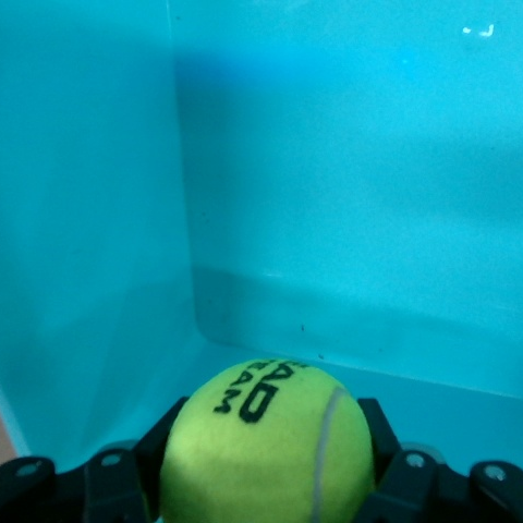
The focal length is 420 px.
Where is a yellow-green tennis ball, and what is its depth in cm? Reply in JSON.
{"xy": [268, 446], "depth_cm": 10.1}
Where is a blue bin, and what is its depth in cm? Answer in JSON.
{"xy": [397, 195], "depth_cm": 17.2}
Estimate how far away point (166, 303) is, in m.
0.195
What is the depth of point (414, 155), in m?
0.163
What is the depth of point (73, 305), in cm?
14.2
